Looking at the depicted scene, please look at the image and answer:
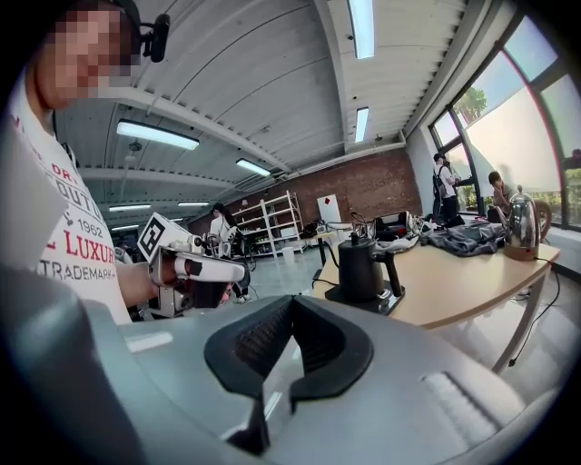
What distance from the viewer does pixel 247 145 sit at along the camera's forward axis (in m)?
2.423

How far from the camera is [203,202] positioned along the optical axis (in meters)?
4.387

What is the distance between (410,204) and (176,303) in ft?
15.564

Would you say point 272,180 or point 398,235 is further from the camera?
point 272,180

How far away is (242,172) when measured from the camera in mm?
3822

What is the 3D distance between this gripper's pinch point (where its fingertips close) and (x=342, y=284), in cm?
30.5

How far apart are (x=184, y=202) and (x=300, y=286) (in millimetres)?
4505

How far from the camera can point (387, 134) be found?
2.943m

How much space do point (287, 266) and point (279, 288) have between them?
103.7 centimetres

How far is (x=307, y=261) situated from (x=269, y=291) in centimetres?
137.5

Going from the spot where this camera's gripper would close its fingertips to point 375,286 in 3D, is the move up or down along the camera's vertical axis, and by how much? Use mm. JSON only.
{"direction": "down", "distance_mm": 92}

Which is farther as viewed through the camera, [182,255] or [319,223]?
[319,223]

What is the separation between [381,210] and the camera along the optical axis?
355.5cm

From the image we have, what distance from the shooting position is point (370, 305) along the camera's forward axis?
28.5 centimetres

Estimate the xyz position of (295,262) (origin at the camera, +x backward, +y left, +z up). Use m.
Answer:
(-3.444, -0.073, -0.819)

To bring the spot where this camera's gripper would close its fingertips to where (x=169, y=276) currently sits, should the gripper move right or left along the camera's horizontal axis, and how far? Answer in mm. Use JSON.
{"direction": "left", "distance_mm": 172}

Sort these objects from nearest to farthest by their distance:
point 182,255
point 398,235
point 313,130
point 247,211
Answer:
point 182,255, point 398,235, point 313,130, point 247,211

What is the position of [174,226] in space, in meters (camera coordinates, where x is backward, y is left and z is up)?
(-0.186, 0.195, 0.006)

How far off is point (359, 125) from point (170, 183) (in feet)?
15.386

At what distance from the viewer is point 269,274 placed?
293.6 cm

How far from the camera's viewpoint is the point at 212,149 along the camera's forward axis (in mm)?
2315

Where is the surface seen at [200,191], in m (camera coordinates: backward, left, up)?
(-4.148, 3.208, 1.347)

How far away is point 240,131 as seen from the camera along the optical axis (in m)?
2.072

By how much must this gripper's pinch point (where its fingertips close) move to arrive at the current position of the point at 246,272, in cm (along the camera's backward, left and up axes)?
(-7.2, 5.6, -0.5)

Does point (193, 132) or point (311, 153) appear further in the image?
point (311, 153)

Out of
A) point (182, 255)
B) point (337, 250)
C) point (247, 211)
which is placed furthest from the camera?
point (247, 211)

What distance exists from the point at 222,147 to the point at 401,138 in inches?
179.14
